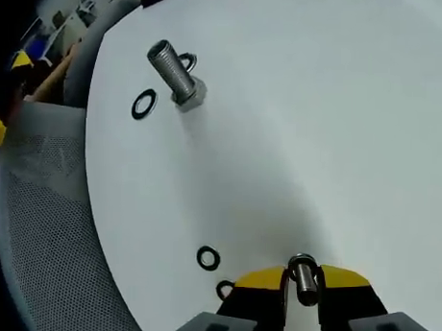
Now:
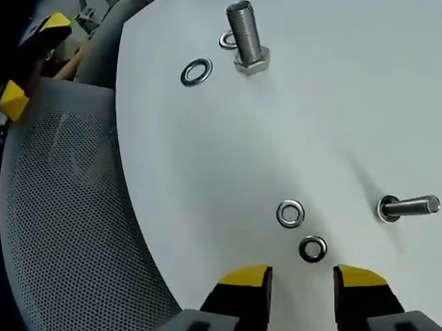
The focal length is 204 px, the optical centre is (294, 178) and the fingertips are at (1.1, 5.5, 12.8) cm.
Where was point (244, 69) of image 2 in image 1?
[179, 106]
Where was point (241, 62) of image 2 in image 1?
[176, 99]
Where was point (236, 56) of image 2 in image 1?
[172, 92]
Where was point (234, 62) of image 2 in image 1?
[171, 98]
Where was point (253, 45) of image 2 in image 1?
[182, 83]
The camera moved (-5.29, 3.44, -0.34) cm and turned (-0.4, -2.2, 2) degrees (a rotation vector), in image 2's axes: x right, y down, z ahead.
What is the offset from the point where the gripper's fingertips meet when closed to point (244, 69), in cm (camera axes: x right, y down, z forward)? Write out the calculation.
Same point in image 1: (179, 106)
Lens distortion: too large to triangulate
Depth by eye ~ 15.6 cm
Right of the camera ~ -4.4 cm
Down from the camera ~ -9.5 cm
Offset = (right, down, depth) - fingertips = (-4.4, -9.5, 15.6) - (1.1, 5.5, 12.8) = (-5.5, -15.0, 2.8) cm
Between the fingers? no
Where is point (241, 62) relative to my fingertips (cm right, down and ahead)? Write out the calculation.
Same point in image 1: (176, 99)
Lens distortion: too large to triangulate
Depth by eye ~ 15.2 cm
Right of the camera ~ -4.6 cm
Down from the camera ~ -10.1 cm
Offset = (right, down, depth) - fingertips = (-4.6, -10.1, 15.2) - (1.1, 5.5, 12.8) = (-5.7, -15.6, 2.4) cm
Between the fingers? no
